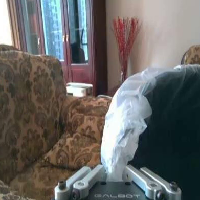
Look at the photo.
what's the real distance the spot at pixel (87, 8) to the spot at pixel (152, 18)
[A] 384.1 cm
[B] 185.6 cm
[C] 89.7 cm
[C]
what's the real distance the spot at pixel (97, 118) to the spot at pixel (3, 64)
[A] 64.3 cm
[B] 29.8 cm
[A]
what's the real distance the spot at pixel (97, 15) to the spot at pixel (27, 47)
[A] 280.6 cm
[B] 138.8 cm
[B]
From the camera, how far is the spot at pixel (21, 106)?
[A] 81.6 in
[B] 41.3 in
[B]
